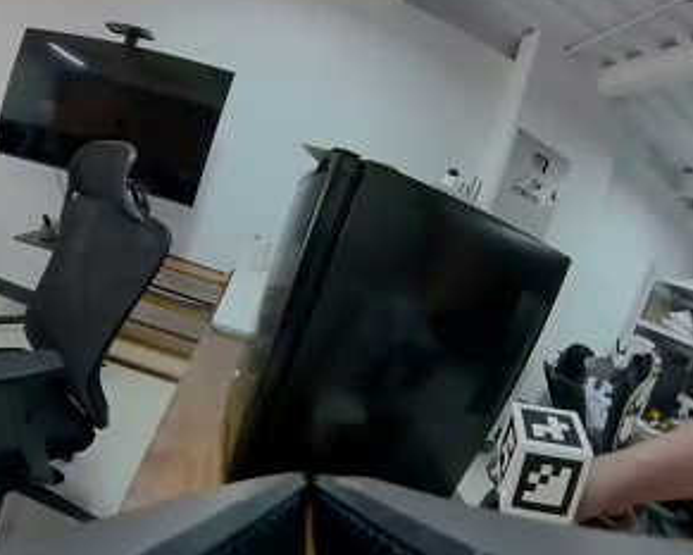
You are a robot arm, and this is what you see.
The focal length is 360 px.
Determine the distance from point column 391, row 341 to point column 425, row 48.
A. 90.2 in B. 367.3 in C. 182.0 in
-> A. 90.2 in
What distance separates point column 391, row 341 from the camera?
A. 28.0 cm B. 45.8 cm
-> B. 45.8 cm
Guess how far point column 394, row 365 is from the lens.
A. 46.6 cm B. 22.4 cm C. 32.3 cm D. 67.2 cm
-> A. 46.6 cm
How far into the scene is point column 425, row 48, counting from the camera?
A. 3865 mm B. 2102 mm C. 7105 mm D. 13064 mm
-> B. 2102 mm
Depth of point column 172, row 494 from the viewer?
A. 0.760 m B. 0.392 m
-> B. 0.392 m
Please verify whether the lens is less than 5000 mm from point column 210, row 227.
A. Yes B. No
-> A. Yes
